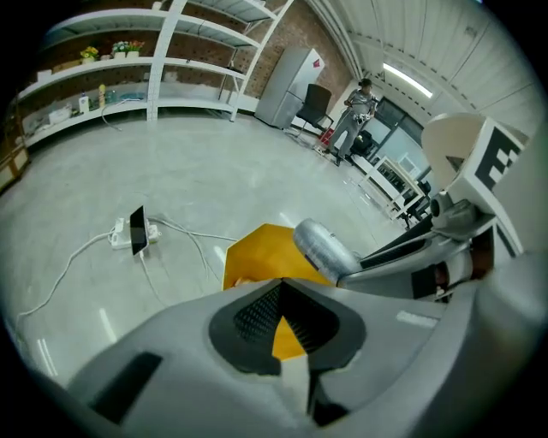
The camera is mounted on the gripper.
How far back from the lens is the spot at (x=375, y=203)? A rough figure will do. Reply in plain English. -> Maybe 2.0 m.
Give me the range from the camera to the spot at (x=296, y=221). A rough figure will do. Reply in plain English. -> I'd estimate 0.7 m.
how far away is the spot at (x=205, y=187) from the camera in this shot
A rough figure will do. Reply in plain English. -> It's roughly 0.6 m from the lens.
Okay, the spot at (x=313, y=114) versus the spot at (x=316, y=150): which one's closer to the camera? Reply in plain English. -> Closer: the spot at (x=313, y=114)
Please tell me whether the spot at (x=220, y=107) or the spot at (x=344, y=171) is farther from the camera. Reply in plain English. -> The spot at (x=344, y=171), by depth.
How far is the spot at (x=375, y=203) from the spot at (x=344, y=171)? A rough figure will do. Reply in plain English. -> 0.8 m or so.
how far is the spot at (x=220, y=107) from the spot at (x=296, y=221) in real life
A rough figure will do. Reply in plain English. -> About 1.6 m apart.
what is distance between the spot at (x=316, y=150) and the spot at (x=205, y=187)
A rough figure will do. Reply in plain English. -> It's about 2.2 m.
